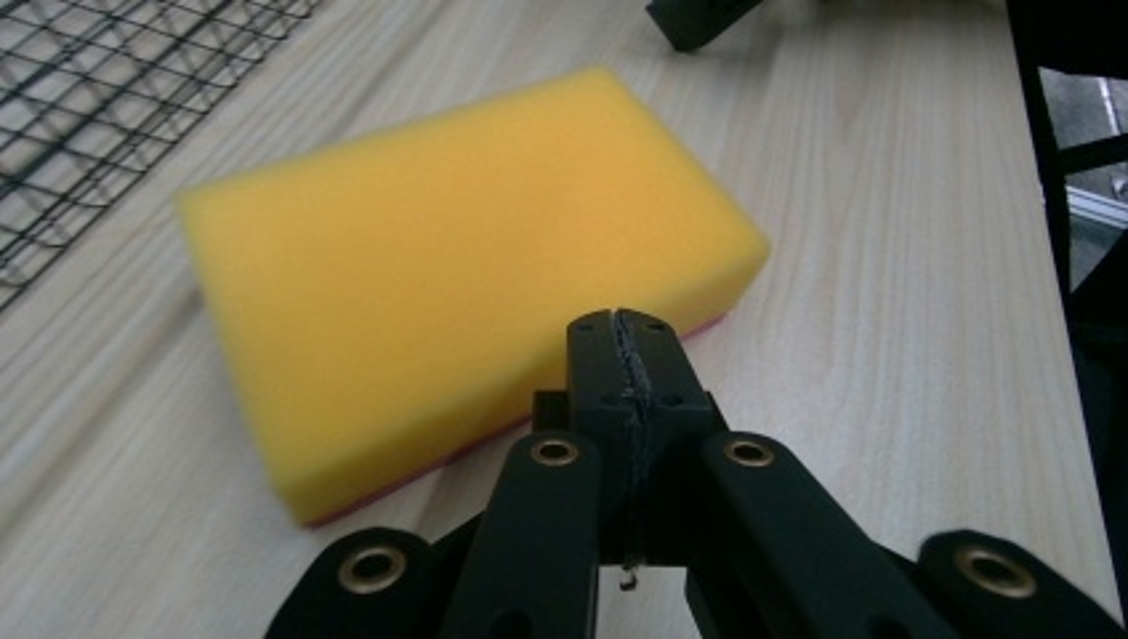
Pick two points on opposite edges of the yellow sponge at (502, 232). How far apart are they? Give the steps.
True size: about 10.9 cm
Edges: (231, 368), (676, 145)
Size in pixels = sqrt((676 - 231)^2 + (368 - 145)^2) = 498 px
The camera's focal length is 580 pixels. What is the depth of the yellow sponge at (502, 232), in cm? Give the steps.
Depth = focal length * true size / size in pixels = 580 * 10.9 / 498 = 12.7 cm
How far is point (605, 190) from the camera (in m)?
0.13
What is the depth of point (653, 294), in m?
0.12
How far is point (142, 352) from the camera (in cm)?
13.1
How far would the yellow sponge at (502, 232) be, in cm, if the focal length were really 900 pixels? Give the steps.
Depth = focal length * true size / size in pixels = 900 * 10.9 / 498 = 19.7 cm
